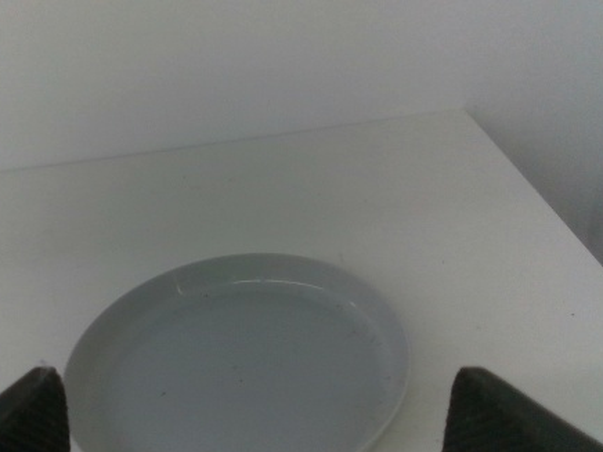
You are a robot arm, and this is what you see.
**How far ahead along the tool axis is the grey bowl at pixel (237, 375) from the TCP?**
0.198 m

